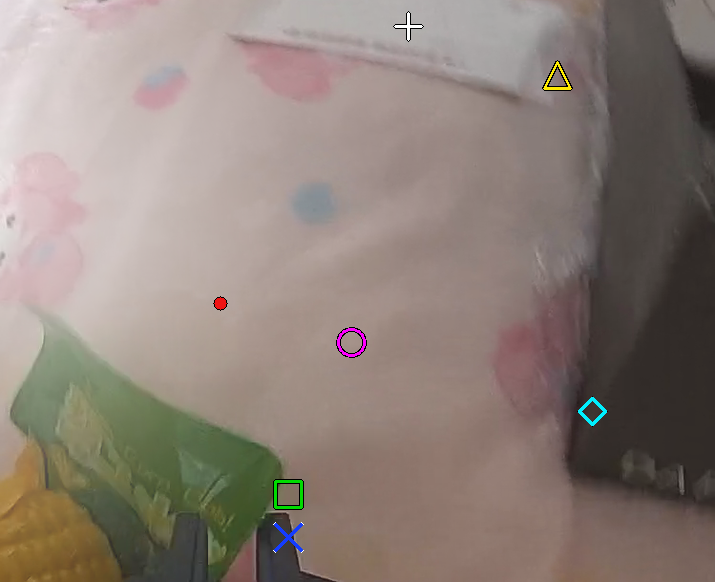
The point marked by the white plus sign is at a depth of 0.257 m.
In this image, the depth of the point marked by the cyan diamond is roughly 0.133 m.
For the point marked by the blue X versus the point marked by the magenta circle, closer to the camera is the point marked by the blue X.
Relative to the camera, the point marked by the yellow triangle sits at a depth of 0.233 m.
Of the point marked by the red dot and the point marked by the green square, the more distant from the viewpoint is the point marked by the red dot.
